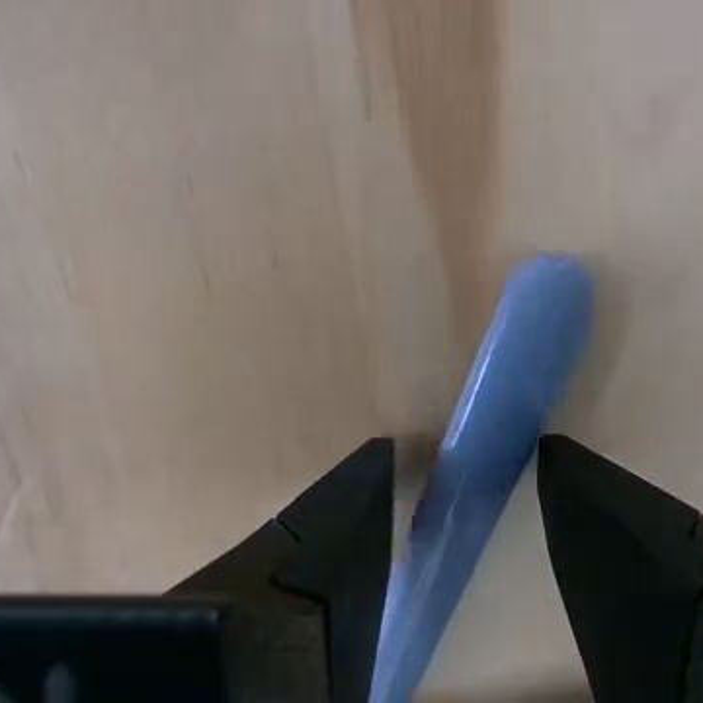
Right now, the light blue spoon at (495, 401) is 0.5 inches from the gripper tips.
